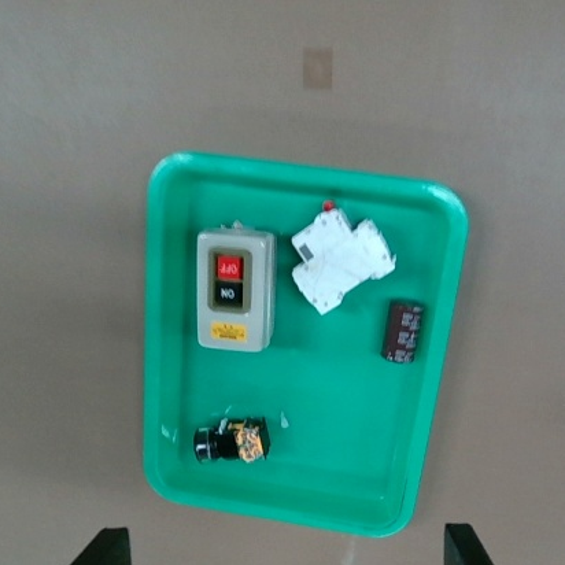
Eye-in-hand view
How much reach is still needed along the approach axis to get level with the green tray seen at (x=176, y=473)? In mm, please.

The green tray seen at (x=176, y=473) is 357mm ahead.

Tell me which way, left or right, the TCP should go for the green tray seen at (x=176, y=473).

Left, no doubt.

